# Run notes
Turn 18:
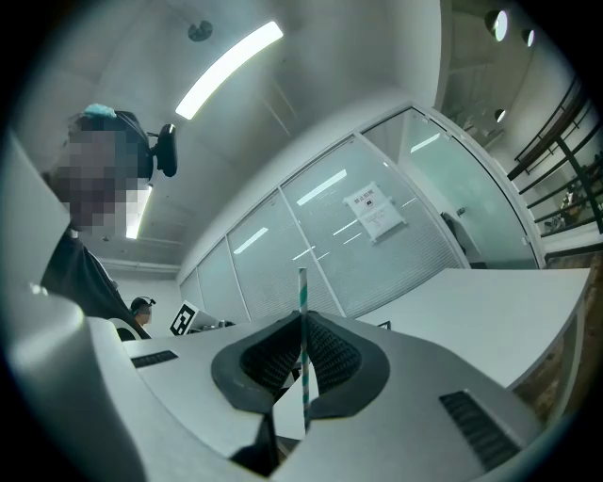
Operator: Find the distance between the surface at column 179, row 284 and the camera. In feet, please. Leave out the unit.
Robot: 8.5
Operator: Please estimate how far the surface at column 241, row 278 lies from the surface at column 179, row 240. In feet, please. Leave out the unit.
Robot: 8.2
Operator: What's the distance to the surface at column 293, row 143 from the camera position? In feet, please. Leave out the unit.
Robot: 5.6
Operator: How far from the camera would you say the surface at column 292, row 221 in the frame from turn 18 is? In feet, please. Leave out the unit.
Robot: 5.0
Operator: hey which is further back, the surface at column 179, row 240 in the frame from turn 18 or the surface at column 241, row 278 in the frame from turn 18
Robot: surface at column 179, row 240 in the frame from turn 18
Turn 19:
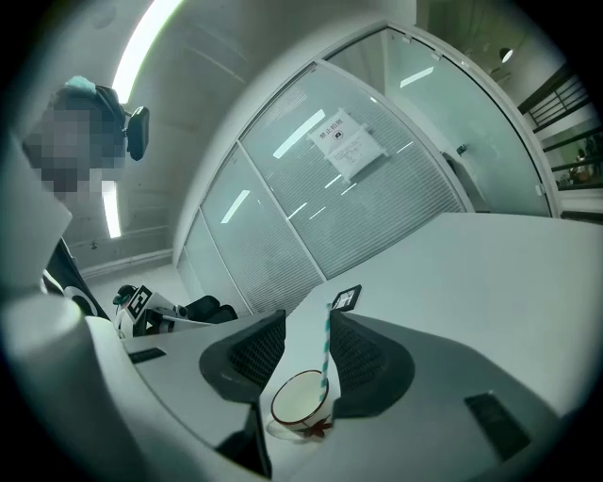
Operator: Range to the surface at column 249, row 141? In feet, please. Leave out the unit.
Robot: 3.9
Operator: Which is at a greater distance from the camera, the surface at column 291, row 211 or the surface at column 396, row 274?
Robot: surface at column 291, row 211
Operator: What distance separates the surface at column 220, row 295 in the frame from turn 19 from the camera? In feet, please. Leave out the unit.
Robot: 6.0
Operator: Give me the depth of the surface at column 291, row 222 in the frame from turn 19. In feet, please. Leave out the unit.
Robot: 3.7
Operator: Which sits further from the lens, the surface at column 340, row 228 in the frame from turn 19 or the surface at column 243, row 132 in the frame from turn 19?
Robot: surface at column 243, row 132 in the frame from turn 19
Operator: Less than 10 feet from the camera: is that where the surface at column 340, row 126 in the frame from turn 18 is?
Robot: Yes.
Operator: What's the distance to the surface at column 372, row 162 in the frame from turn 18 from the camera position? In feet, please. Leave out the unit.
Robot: 4.0
